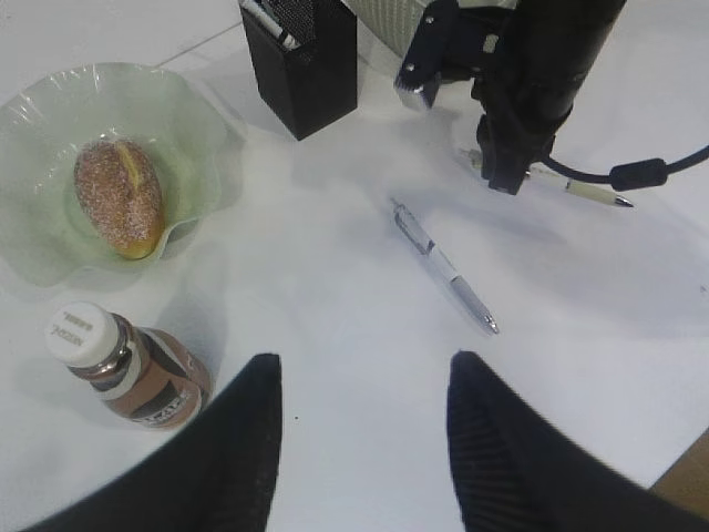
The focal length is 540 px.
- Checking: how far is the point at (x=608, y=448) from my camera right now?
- ~40.3 centimeters
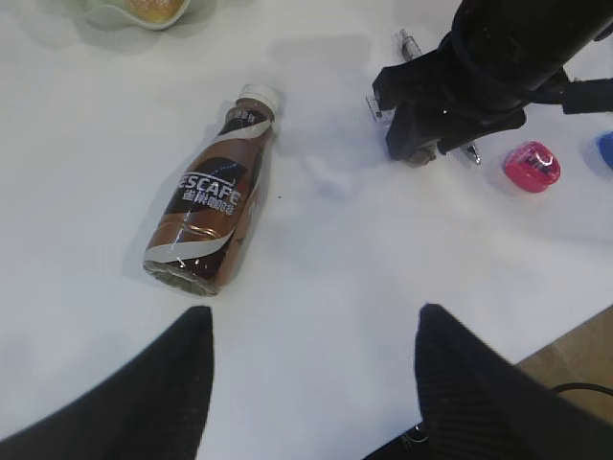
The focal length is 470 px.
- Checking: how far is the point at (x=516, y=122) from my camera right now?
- ~28.7 centimeters
